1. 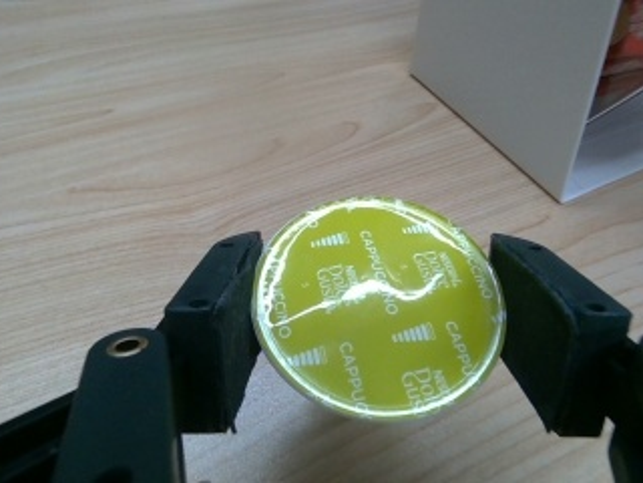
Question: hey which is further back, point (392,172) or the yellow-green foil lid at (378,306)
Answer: The more distant is point (392,172).

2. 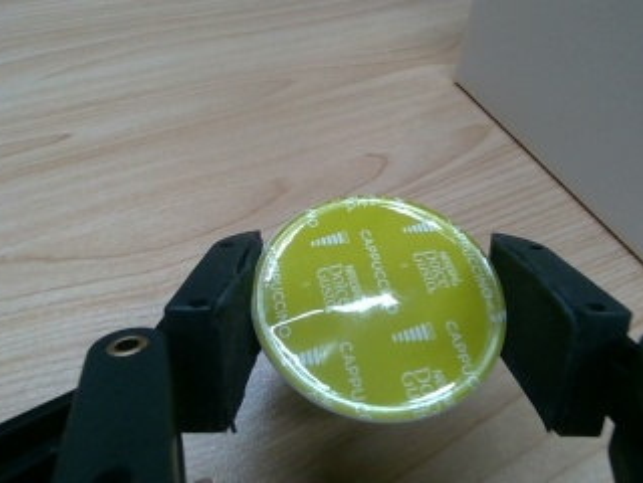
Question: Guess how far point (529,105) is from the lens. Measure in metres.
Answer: About 0.167 m from the camera.

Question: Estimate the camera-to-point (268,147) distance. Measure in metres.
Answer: Maybe 0.178 m.

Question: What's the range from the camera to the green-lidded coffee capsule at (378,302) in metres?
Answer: Roughly 0.080 m.

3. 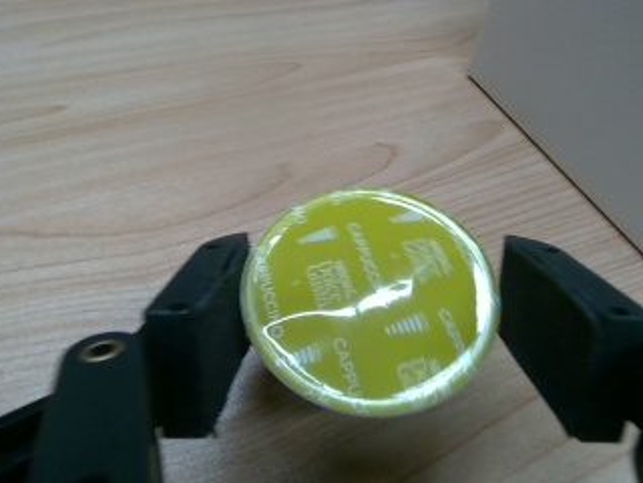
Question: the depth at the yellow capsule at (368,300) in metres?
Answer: I'd say 0.079 m.

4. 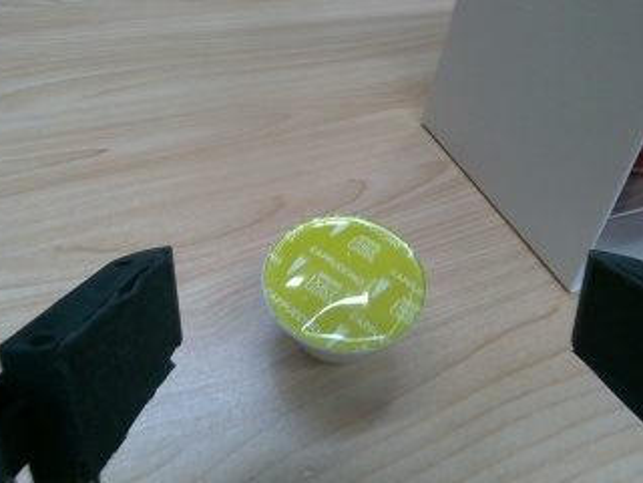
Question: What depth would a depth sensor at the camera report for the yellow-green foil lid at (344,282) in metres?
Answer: Its depth is about 0.139 m.

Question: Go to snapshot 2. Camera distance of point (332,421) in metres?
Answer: It's roughly 0.115 m from the lens.

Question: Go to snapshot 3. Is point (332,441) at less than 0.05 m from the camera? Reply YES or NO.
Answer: NO

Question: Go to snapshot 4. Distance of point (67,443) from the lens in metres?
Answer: Maybe 0.061 m.

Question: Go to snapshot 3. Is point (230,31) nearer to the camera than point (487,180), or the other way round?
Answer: Point (487,180) sits closer.

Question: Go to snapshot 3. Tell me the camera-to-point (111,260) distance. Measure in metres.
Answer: About 0.132 m from the camera.

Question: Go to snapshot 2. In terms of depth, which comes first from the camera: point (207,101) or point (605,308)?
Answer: Point (605,308) is closest.

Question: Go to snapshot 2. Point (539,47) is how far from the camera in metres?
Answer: Estimated at 0.154 m.

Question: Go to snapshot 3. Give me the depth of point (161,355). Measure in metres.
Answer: 0.068 m.

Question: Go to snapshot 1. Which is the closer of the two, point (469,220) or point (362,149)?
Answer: It's point (469,220).

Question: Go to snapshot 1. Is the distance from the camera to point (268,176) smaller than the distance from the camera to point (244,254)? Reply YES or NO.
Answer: NO

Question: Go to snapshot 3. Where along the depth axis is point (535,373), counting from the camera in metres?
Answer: Its depth is about 0.081 m.

